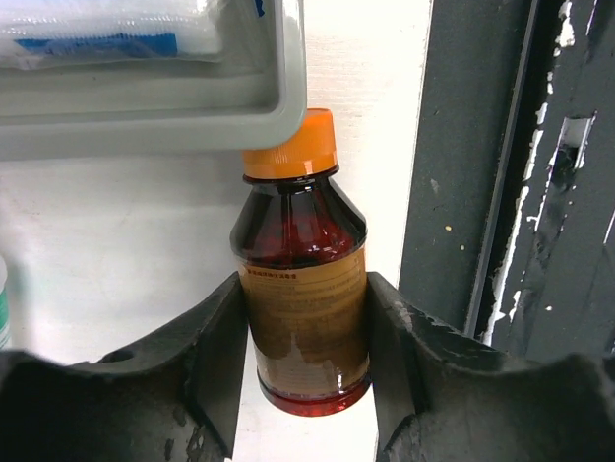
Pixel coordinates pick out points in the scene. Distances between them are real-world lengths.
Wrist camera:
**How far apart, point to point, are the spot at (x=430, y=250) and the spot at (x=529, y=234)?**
Somewhere around 3.9 centimeters.

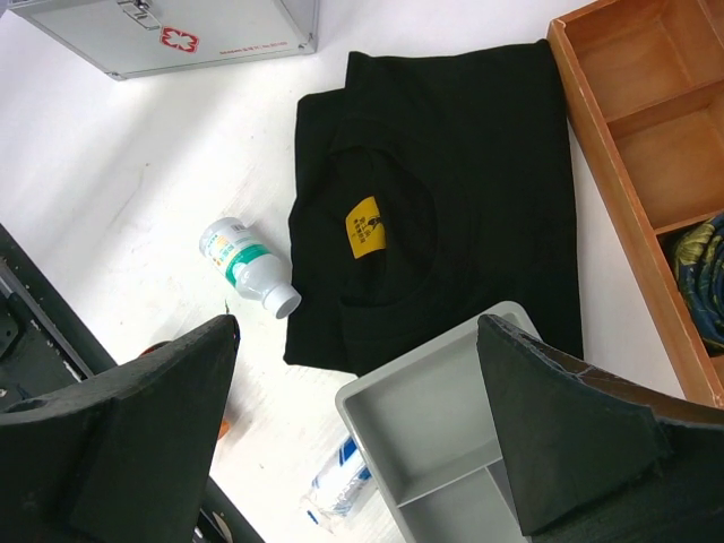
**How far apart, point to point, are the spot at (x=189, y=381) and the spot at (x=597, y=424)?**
Somewhere around 8.8 centimeters.

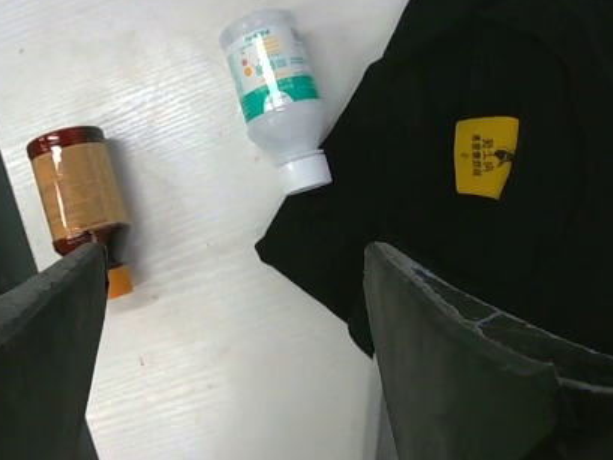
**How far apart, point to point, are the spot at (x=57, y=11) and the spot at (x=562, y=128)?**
Somewhere around 30.8 centimeters.

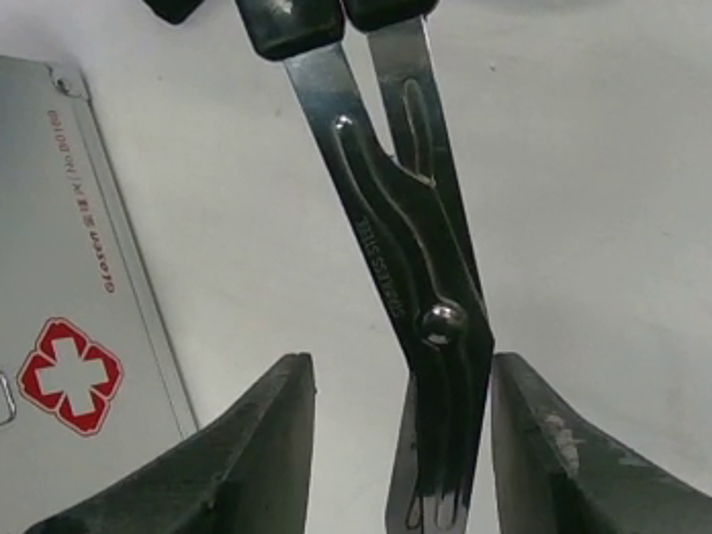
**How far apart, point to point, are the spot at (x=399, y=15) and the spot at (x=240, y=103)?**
Somewhere around 19.7 centimeters.

